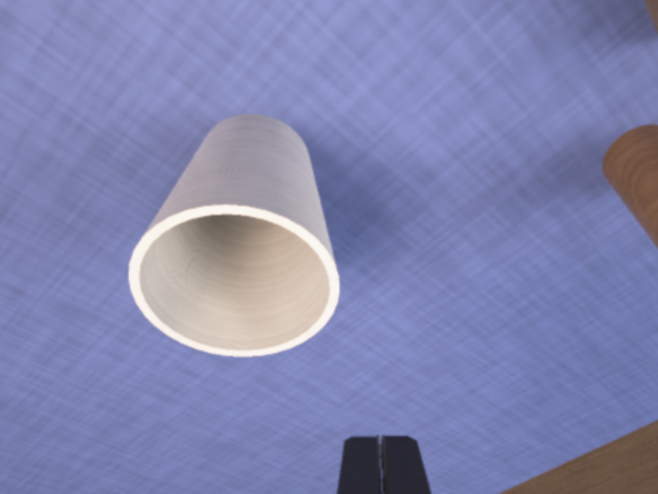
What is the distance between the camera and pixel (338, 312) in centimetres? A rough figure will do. 30 cm
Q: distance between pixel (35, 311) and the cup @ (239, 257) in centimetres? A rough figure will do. 14 cm
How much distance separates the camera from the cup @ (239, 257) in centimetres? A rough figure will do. 23 cm
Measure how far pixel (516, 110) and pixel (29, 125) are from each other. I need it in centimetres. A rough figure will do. 20 cm
